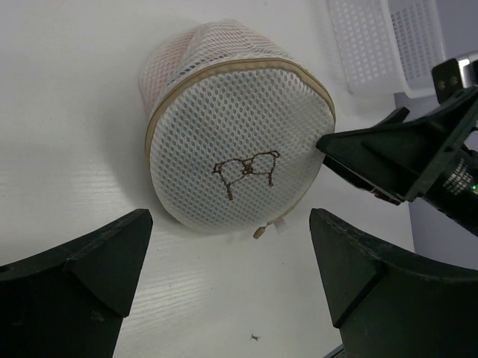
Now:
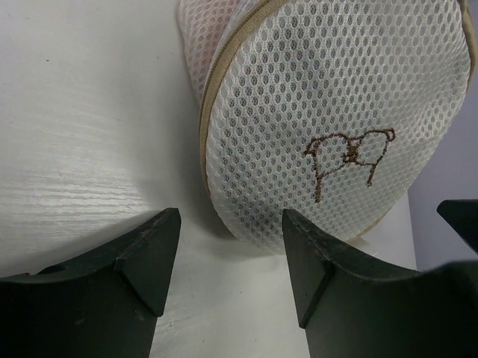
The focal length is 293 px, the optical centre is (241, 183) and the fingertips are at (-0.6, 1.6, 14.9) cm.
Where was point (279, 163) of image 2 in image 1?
[197, 180]
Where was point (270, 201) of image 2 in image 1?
[197, 202]
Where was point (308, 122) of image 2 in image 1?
[209, 155]
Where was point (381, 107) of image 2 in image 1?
[260, 139]
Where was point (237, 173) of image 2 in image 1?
[171, 188]
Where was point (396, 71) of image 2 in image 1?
[264, 117]
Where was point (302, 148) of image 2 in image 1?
[210, 170]
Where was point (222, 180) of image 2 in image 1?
[164, 193]
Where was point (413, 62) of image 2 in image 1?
[274, 111]
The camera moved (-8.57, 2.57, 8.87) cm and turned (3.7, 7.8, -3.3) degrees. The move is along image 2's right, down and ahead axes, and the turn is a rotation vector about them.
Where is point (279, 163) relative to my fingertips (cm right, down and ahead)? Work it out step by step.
Same point in image 1: (197, 180)
Lens distortion: small
Without the rotation = (197, 180) rotated by (-3.7, -7.8, 3.3) degrees = (155, 195)
Shift in x = 155 - 279 = -124 px
Pixels from centre = 155 - 241 = -86 px
Depth = (focal length · move right - pixels from centre · move ahead) / shift = (293 · (-8.57) - (-86) · 8.87) / (-124) = (-2511.01 - (-762.82)) / (-124) = -1748.19 / (-124) = 14.1 cm
Right of the camera = (x - centre x) · depth / focal length = (279 - 241) · 14.1 / 293 = 1.8 cm
Down from the camera = (y - centre y) · depth / focal length = (163 - 183) · 14.1 / 293 = -1.0 cm
From the fingertips = (right, down, depth) - fingertips = (1.8, -1.0, 14.1) - (-0.6, 1.6, 14.9) = (2.4, -2.6, -0.8) cm
Would closing now pinch that exact spot? no
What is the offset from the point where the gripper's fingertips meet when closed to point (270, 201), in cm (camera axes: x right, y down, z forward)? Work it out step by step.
Same point in image 1: (197, 202)
Lens distortion: small
Without the rotation = (197, 202) rotated by (-3.7, -7.8, 3.3) degrees = (153, 218)
Shift in x = 153 - 270 = -117 px
Pixels from centre = 153 - 241 = -88 px
Depth = (focal length · move right - pixels from centre · move ahead) / shift = (293 · (-8.57) - (-88) · 8.87) / (-117) = (-2511.01 - (-780.56)) / (-117) = -1730.45 / (-117) = 14.8 cm
Right of the camera = (x - centre x) · depth / focal length = (270 - 241) · 14.8 / 293 = 1.5 cm
Down from the camera = (y - centre y) · depth / focal length = (201 - 183) · 14.8 / 293 = 0.9 cm
From the fingertips = (right, down, depth) - fingertips = (1.5, 0.9, 14.8) - (-0.6, 1.6, 14.9) = (2.1, -0.7, -0.1) cm
Would closing now pinch that exact spot? maybe
